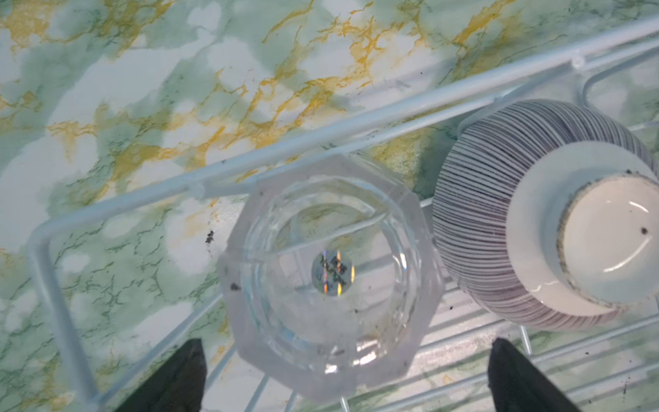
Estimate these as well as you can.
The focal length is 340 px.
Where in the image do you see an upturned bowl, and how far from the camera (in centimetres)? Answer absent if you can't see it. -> (x=556, y=218), 12.9 cm
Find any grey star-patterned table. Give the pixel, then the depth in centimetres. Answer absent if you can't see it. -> absent
